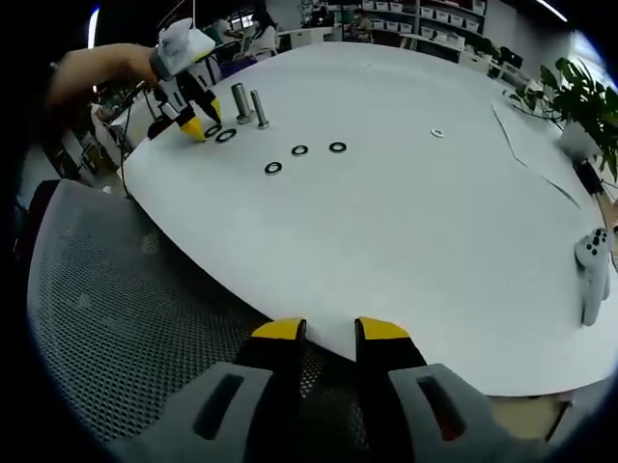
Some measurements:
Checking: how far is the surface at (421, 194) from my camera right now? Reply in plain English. The surface at (421, 194) sits 177 mm from the camera.
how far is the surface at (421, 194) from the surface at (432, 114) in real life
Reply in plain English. The distance separating the surface at (432, 114) and the surface at (421, 194) is roughly 198 mm.
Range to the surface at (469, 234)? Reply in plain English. The scene depth at the surface at (469, 234) is 150 mm.
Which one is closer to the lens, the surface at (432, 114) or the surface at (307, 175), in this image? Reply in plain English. When the surface at (432, 114) and the surface at (307, 175) are compared by distance to the camera, the closer is the surface at (307, 175).
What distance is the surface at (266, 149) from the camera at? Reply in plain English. The range from the camera to the surface at (266, 149) is 232 mm.
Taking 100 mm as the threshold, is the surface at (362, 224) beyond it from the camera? Yes
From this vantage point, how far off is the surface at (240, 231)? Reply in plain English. Measured from the camera, the surface at (240, 231) is 173 mm away.
